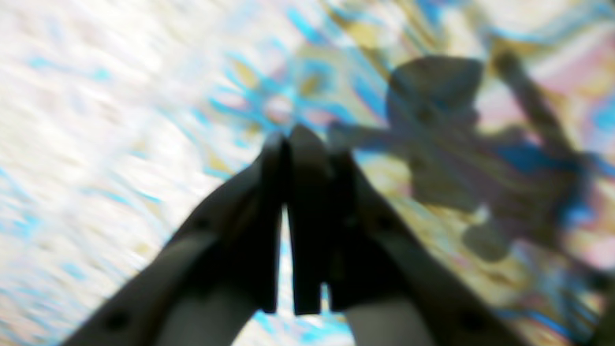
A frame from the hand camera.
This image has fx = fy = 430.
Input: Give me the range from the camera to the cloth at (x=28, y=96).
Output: About 27.4 cm from the camera.
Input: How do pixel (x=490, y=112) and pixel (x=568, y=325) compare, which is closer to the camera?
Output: Pixel (x=490, y=112) is closer.
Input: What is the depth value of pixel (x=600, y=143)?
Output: Approximately 16.2 cm.
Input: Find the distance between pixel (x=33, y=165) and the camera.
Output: 30.5 cm from the camera.
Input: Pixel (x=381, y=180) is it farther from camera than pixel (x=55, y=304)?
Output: No
